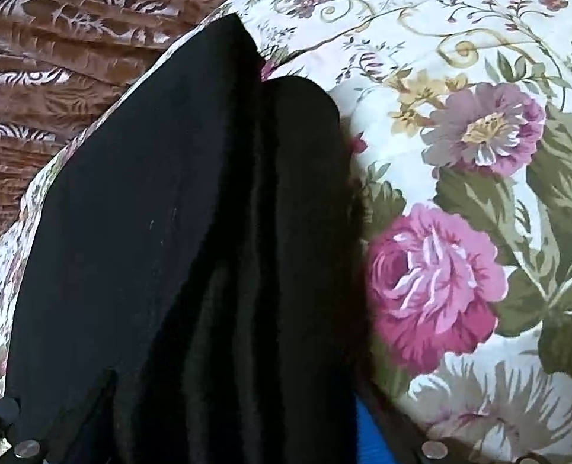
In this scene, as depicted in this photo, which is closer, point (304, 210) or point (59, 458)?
point (59, 458)

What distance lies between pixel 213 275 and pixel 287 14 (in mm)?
283

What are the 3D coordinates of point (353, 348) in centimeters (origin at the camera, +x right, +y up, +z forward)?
(2.4, -3.9, 11.9)

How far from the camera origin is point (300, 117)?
149 millimetres

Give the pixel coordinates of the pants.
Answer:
(177,291)

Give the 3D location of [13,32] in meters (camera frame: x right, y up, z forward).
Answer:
(-0.417, 0.351, 0.404)

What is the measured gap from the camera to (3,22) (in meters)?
0.380

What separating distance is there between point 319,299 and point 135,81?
627mm

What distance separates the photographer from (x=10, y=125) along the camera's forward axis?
61.2 cm

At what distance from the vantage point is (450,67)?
159mm

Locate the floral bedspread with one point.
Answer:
(533,161)

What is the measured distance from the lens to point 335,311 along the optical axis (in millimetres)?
109

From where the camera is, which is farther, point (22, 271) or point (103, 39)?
point (22, 271)

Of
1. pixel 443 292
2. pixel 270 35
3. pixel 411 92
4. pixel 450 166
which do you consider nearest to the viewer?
pixel 443 292

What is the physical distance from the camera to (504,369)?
87mm

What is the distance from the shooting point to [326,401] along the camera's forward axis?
0.308ft

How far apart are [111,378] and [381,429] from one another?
0.078 metres

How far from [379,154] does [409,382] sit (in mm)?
100

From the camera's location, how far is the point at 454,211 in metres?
0.123
